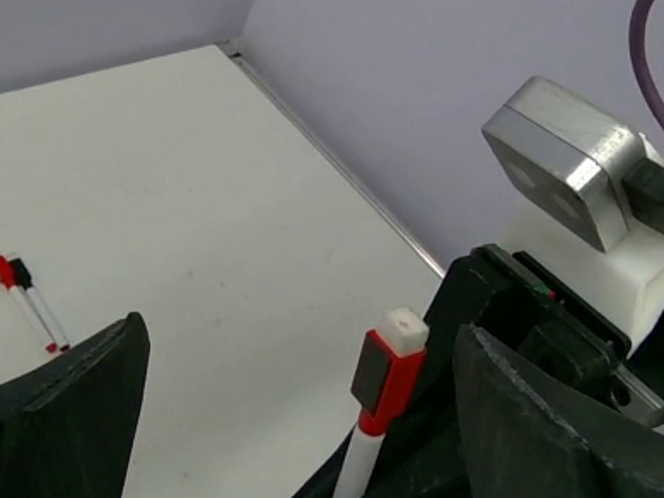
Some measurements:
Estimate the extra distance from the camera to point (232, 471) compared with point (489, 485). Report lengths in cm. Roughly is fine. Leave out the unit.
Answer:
49
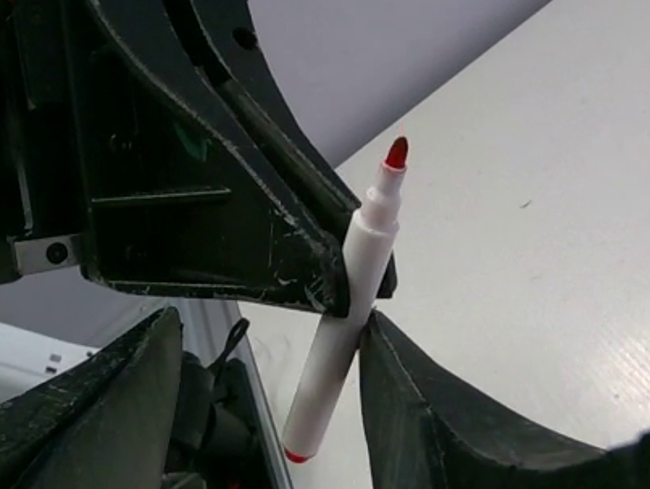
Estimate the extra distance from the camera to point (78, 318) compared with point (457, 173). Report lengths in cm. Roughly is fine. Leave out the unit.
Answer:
17
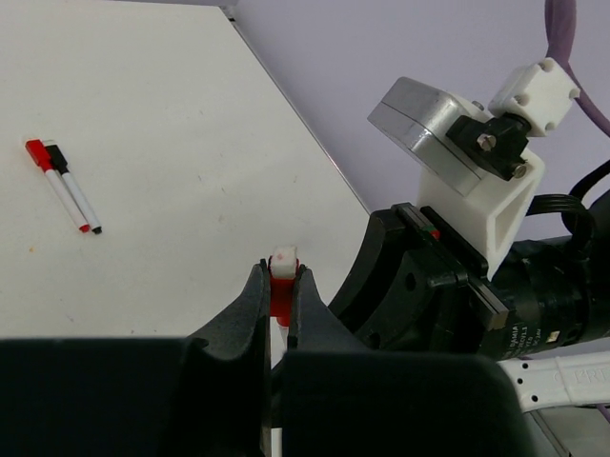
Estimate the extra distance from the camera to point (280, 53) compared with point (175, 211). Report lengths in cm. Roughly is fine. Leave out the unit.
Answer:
29
